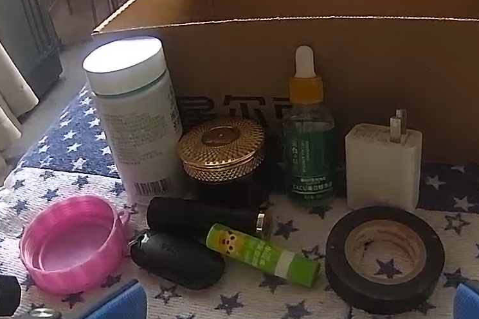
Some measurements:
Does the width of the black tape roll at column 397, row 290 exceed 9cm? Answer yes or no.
No
